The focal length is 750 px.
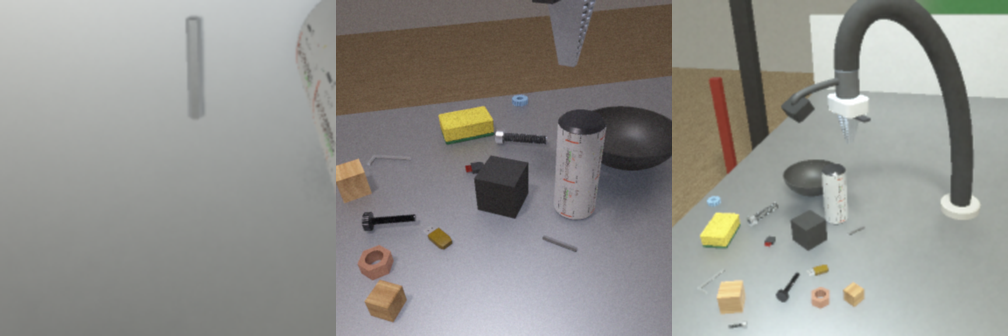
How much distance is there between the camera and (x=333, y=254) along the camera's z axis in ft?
1.171

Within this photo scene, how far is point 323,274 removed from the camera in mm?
362

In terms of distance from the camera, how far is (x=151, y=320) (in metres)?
0.379

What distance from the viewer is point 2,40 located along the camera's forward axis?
1.042ft

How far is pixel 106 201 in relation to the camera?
1.146 ft

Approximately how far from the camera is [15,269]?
1.211 ft
